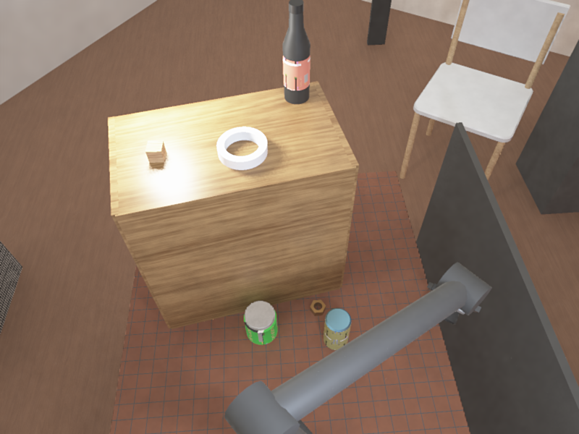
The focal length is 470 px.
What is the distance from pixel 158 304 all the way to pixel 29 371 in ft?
3.426

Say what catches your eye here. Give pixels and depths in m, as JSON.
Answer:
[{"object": "jar", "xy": [260, 322], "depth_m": 1.211}, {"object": "cube", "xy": [155, 151], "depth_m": 0.977}, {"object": "bottle", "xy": [296, 56], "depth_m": 1.012}]

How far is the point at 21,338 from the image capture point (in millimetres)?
1967

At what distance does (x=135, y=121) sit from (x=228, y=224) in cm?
32.9

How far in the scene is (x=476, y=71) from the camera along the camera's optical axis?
2279 millimetres

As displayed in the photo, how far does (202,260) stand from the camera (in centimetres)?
110.1

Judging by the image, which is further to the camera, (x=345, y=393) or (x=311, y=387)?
(x=345, y=393)

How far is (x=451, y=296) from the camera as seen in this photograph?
2.845 ft

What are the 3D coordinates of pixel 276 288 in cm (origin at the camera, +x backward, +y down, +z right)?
(-128.9, 19.6, -3.6)

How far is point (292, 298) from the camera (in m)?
1.354

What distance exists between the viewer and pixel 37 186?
2.492 metres

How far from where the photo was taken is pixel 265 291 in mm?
1284

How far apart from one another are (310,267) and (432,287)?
1.030 feet

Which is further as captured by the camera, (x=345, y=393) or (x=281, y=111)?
(x=345, y=393)

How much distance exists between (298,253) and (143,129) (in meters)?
0.469

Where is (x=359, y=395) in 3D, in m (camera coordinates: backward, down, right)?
(-1.194, 0.450, 0.176)

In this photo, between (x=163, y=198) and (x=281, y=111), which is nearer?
(x=163, y=198)

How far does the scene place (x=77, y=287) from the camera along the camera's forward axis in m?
2.111
